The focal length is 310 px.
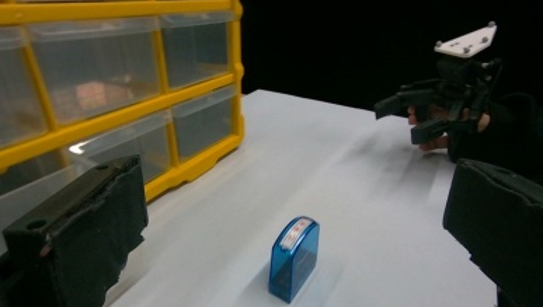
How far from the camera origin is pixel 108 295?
0.250 m

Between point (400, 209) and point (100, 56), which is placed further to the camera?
point (400, 209)

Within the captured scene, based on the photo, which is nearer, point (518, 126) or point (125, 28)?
point (125, 28)

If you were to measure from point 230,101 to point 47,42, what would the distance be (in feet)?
0.806

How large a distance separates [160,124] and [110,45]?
0.304 feet

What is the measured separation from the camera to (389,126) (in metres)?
0.575

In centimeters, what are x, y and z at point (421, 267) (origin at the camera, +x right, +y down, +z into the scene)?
(14.3, 10.8, 29.0)

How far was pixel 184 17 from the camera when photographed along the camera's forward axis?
0.323m

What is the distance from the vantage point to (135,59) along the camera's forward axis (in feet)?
0.977

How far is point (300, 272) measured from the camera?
0.831ft

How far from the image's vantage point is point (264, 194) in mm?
383

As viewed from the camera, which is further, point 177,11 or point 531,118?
point 531,118

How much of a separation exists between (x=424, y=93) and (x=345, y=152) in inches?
5.45

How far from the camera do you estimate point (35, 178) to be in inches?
9.86

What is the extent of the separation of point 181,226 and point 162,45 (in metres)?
0.194

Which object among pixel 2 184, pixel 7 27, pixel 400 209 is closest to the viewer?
pixel 7 27

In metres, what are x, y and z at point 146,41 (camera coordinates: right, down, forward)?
(-0.125, -0.112, 0.302)

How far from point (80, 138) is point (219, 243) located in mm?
161

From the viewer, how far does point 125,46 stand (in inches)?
11.23

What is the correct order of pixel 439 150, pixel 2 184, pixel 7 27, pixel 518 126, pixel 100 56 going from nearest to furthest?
pixel 7 27, pixel 2 184, pixel 100 56, pixel 518 126, pixel 439 150

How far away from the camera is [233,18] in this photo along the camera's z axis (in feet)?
1.267

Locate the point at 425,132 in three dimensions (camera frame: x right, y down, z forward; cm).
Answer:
(18.1, -2.5, 35.9)

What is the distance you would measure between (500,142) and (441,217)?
151 millimetres
